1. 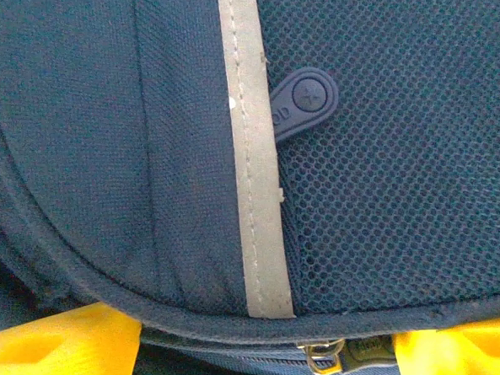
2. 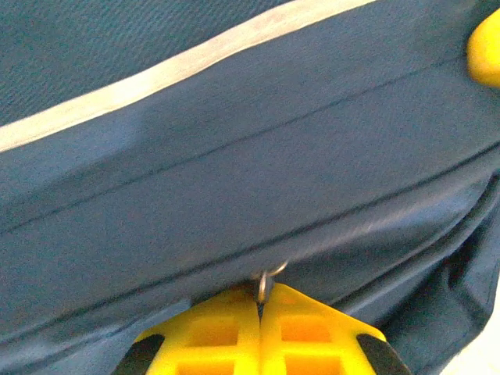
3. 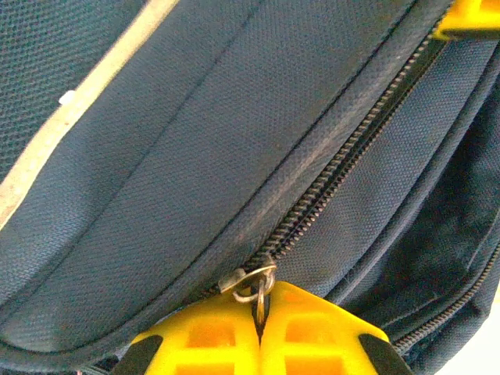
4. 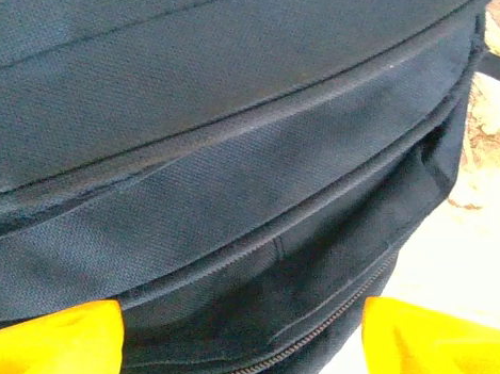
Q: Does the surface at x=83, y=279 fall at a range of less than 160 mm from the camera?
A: Yes.
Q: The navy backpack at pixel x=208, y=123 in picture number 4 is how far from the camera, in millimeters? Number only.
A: 105
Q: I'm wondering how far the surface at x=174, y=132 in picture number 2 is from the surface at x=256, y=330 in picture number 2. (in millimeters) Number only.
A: 63
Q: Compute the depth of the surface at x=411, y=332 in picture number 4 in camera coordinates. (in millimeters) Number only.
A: 75
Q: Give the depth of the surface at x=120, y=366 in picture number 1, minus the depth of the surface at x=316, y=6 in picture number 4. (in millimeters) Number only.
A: -42
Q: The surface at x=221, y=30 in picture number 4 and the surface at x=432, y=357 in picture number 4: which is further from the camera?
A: surface at x=221, y=30 in picture number 4
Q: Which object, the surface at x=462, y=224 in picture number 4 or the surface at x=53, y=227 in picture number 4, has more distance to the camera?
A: surface at x=462, y=224 in picture number 4
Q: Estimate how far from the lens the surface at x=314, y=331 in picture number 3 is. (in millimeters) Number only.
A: 69
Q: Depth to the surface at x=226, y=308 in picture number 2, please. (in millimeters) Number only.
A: 75
